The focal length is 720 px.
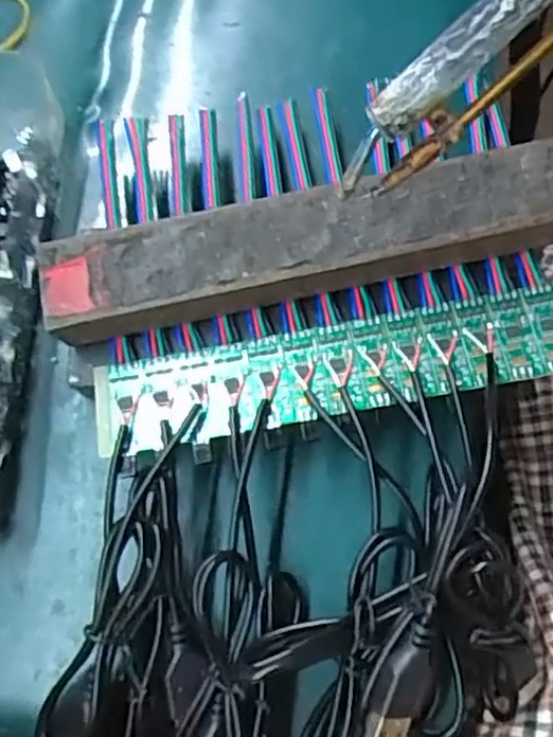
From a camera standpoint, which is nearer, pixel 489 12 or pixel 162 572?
pixel 489 12

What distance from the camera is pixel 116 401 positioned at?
24.0cm

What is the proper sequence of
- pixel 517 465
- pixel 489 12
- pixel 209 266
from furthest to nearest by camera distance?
pixel 517 465
pixel 209 266
pixel 489 12

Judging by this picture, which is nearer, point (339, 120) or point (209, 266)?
point (209, 266)

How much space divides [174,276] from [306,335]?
0.160ft

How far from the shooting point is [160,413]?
238 millimetres

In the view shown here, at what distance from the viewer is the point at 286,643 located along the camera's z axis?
21.2 centimetres

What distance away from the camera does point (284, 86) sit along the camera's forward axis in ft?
0.946

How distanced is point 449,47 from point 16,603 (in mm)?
218

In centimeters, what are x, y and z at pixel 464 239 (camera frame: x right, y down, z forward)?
(6.1, -4.2, 23.0)

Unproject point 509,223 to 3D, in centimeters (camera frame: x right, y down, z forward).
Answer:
(7.6, -4.7, 22.9)

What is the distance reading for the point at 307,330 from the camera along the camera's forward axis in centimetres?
24.6

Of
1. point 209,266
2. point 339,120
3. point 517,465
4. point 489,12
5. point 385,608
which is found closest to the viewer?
point 489,12

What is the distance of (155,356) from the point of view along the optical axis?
0.814 ft

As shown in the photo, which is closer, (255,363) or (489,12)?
(489,12)

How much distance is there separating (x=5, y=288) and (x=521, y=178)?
18.9 cm

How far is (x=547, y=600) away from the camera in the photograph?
0.269 m

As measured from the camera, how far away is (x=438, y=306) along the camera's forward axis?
244 mm

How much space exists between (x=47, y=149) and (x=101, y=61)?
1.87 inches

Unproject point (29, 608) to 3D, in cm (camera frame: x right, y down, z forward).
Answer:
(-8.3, 8.0, 24.6)

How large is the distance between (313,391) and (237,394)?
25mm

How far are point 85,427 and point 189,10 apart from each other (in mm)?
180

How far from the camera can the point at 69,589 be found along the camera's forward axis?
0.245 m
